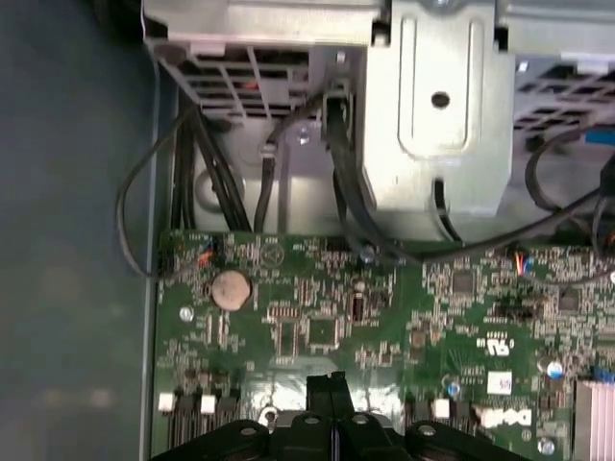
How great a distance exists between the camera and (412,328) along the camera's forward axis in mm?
202

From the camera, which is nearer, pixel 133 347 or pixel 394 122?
pixel 394 122

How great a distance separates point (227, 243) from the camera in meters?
0.202

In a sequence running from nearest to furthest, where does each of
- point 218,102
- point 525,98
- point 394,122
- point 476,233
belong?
point 394,122
point 525,98
point 218,102
point 476,233

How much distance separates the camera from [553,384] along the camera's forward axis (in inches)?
7.92

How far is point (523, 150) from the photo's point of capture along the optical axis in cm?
22.0

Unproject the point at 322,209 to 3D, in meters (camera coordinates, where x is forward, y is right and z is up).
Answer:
(0.216, 0.010, 0.014)

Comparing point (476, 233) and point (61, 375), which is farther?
point (476, 233)

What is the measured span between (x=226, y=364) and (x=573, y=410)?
18.7cm

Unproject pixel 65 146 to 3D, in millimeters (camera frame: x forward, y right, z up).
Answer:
(123, -78, 29)

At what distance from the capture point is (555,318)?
0.203 metres

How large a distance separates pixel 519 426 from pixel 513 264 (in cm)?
8.7

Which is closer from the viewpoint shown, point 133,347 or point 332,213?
point 133,347

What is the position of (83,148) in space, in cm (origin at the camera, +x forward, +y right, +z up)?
(13.3, -7.8, 3.0)

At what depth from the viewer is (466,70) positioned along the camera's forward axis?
0.397 ft

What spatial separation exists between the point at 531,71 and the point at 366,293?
0.400ft

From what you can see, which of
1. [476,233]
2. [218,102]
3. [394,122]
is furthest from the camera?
[476,233]

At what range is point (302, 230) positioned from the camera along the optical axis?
8.51 inches

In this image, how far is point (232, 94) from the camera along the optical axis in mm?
174

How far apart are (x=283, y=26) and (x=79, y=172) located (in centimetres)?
8.5

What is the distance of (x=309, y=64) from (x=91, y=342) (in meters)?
0.133

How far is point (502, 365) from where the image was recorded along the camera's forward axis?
0.203 metres

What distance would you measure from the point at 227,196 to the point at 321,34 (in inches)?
4.38
